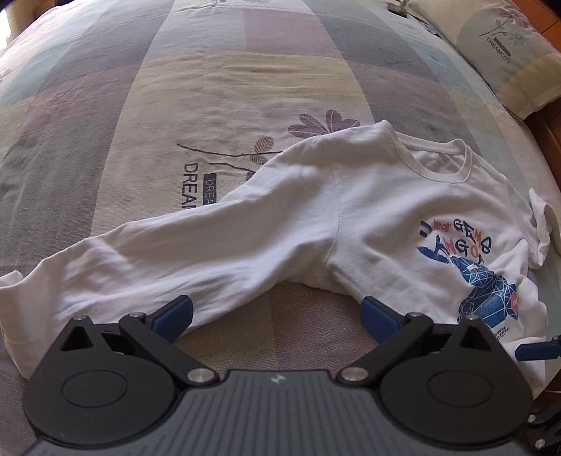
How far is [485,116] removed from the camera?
0.426 metres

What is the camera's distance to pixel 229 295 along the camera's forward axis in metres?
0.211

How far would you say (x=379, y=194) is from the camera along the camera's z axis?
10.97 inches

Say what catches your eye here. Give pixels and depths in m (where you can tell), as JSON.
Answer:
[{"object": "bed sheet", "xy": [210, 87], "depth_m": 0.311}, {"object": "white T-shirt", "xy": [350, 210], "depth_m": 0.266}, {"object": "matching pillow", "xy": [508, 52]}]

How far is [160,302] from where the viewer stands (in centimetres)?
19.9

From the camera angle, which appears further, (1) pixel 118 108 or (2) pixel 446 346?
(1) pixel 118 108

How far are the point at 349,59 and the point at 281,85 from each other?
174mm

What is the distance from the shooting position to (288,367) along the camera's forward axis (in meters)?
0.207

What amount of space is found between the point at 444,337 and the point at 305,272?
16.2 cm

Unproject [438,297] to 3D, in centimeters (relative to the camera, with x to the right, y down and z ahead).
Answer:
(17.5, 6.6, 24.0)

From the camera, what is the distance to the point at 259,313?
0.725 feet

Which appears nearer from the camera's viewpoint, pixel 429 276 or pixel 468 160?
pixel 429 276

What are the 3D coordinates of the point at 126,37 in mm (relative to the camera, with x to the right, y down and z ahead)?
(-312, -410, 353)

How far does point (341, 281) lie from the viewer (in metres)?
0.231

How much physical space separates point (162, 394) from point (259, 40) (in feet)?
1.663

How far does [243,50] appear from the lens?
1.164 ft

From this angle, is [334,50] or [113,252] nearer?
[113,252]

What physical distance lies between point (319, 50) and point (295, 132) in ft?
0.771
